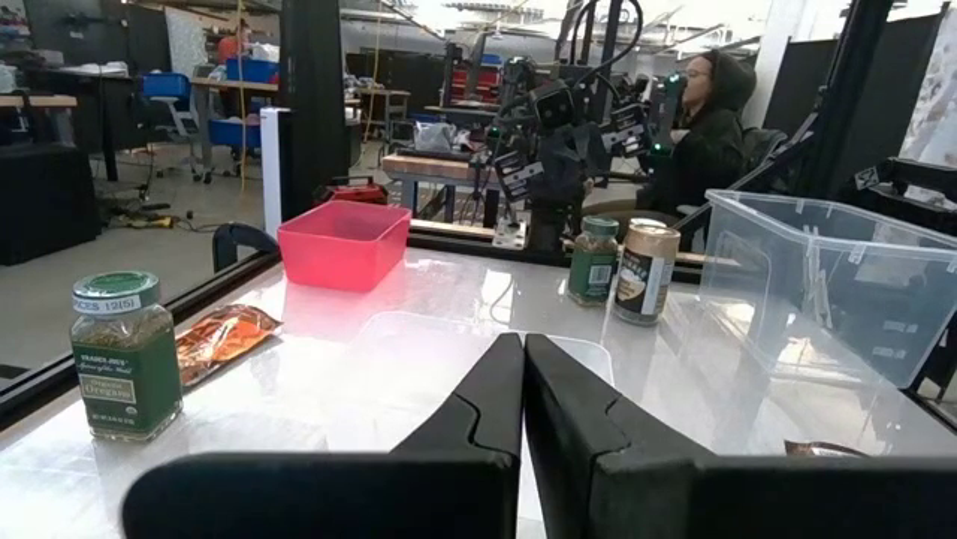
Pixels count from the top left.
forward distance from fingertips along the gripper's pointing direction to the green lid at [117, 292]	17.2 centimetres
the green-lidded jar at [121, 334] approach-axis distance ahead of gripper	16.9 centimetres
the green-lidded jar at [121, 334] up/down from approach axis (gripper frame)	down by 8.2 centimetres
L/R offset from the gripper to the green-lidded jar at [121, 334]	left by 23.4 centimetres
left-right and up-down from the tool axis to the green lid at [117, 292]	left by 23.2 centimetres, down by 5.5 centimetres
